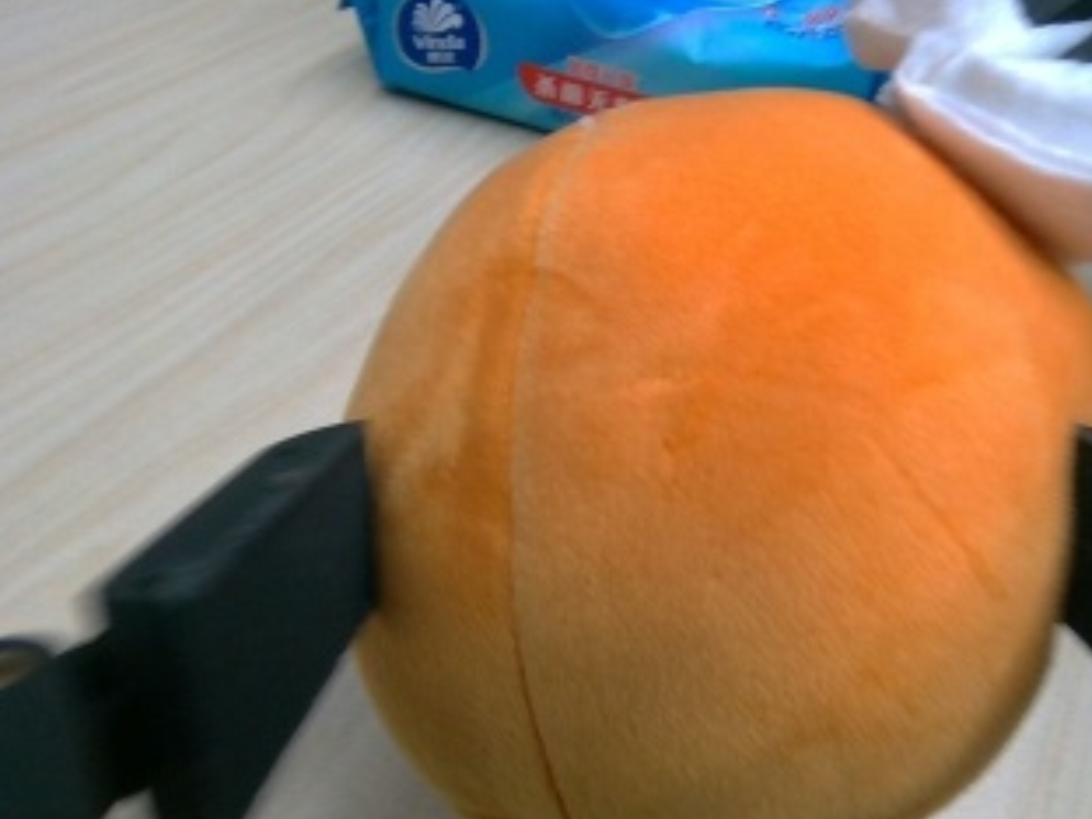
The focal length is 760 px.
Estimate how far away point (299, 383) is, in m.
0.200
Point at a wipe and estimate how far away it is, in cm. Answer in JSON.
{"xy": [1072, 120], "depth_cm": 9.3}
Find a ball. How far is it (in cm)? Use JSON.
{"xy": [722, 460], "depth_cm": 7.0}
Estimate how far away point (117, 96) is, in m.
0.274
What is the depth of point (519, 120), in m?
0.285
